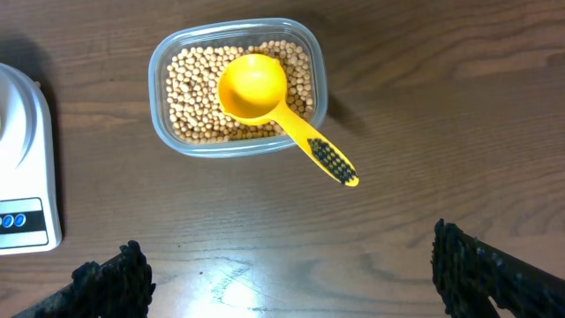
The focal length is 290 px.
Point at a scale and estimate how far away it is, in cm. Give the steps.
Position in the image: (30, 225)
Opposite edges: (30, 80), (30, 252)
Span in pixels = 252 - 80 = 172 px
True span ~ 19.3 cm
Distance = focal length * true span / span in pixels = 290 * 19.3 / 172 = 32.5 cm
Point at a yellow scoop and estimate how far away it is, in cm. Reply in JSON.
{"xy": [252, 85], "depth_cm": 26.8}
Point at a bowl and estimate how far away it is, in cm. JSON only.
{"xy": [244, 34], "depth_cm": 26.5}
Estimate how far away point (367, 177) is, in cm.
31.8
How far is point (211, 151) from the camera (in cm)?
25.7
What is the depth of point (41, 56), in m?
0.343
